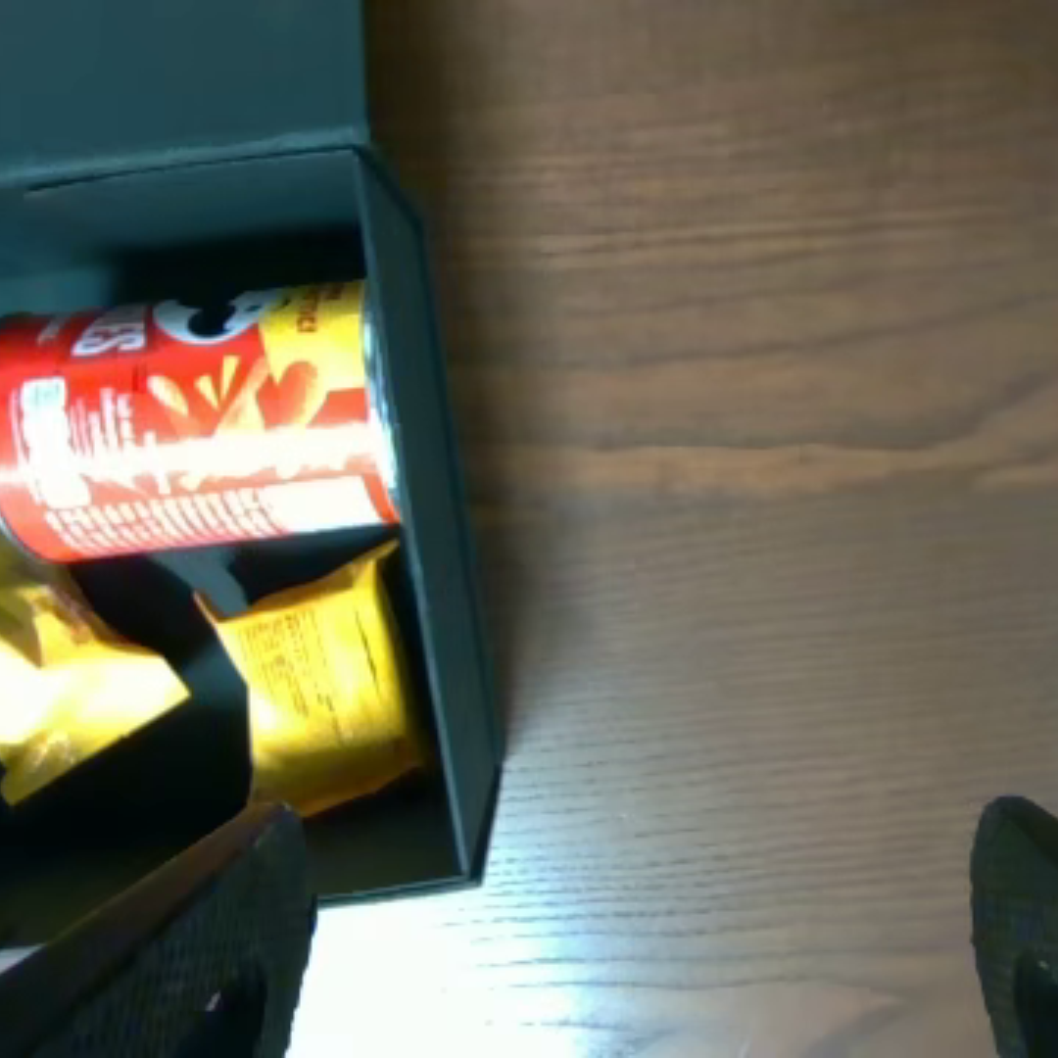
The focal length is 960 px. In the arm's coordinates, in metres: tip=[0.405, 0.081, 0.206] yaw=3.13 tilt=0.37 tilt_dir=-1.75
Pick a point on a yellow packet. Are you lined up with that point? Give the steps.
Yellow packet: pixel (57, 689)
Where the gripper would land: (586, 588)
Offset right in the picture ≈ -0.149 m
Offset up in the picture ≈ -0.024 m
Picture right, in the arm's axes = (cos(yaw), sin(yaw)) = (cos(3.13), sin(3.13)) = (-1.000, 0.012)
Picture up, in the arm's axes = (-sin(yaw), cos(yaw)) = (-0.012, -1.000)
Move = offset right × picture right + offset up × picture up = -0.149 × (-1.000, 0.012) + (-0.024) × (-0.012, -1.000) = (0.149, 0.022) m
New position = tip + move = (0.405, 0.081) + (0.149, 0.022) = (0.554, 0.103) m
Length of the move = √(0.149² + 0.022²) = 0.151 m
Lined up (within 0.02 m)? 0.151 ≥ 0.02, so no
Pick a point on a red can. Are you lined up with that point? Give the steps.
Red can: pixel (174, 424)
Where the gripper would land: (586, 588)
Offset right in the picture ≈ -0.102 m
Offset up in the picture ≈ 0.049 m
Picture right, in the arm's axes = (cos(yaw), sin(yaw)) = (cos(3.13), sin(3.13)) = (-1.000, 0.012)
Picture up, in the arm's axes = (-sin(yaw), cos(yaw)) = (-0.012, -1.000)
Move = offset right × picture right + offset up × picture up = -0.102 × (-1.000, 0.012) + 0.049 × (-0.012, -1.000) = (0.101, -0.050) m
New position = tip + move = (0.405, 0.081) + (0.101, -0.050) = (0.506, 0.031) m
Length of the move = √(0.101² + (-0.050)²) = 0.113 m
Lined up (within 0.02 m)? 0.113 ≥ 0.02, so no
